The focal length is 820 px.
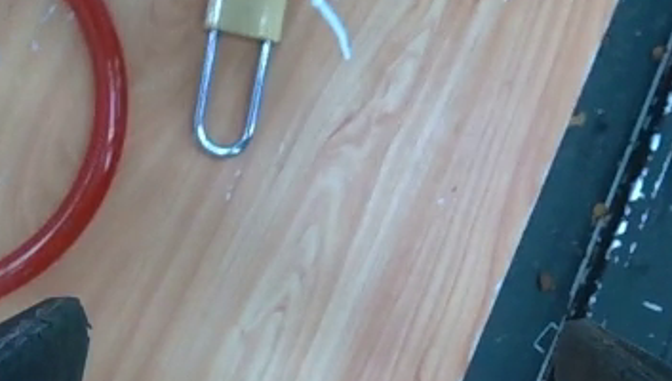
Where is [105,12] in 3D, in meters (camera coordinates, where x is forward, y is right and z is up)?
(0.314, -0.088, 0.067)

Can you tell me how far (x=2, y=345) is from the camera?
0.115 metres

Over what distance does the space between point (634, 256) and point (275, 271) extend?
6.16 inches

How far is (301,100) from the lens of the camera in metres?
0.333

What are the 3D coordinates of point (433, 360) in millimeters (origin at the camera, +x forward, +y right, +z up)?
(334, 39, -70)

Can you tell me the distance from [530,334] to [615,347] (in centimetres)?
23.3

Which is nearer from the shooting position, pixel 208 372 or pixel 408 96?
pixel 208 372

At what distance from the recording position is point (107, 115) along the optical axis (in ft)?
1.012

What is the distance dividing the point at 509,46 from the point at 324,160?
9.5 centimetres

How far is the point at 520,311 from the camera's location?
0.350 meters

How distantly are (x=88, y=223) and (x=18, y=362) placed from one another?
20.2cm

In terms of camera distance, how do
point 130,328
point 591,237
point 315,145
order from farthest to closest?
1. point 591,237
2. point 315,145
3. point 130,328

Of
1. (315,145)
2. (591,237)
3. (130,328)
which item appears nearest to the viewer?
(130,328)

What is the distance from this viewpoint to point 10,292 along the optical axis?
0.996 ft

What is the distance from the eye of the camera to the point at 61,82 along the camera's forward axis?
0.316m

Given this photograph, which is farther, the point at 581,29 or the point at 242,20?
the point at 581,29

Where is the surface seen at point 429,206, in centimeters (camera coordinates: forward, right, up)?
(34.0, 3.8, -0.7)

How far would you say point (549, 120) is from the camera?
353 millimetres

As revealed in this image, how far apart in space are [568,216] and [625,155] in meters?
0.038

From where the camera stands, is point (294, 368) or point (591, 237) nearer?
point (294, 368)

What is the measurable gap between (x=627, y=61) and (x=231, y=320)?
208mm

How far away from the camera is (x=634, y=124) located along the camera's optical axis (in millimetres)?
368

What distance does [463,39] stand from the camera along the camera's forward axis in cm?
35.0
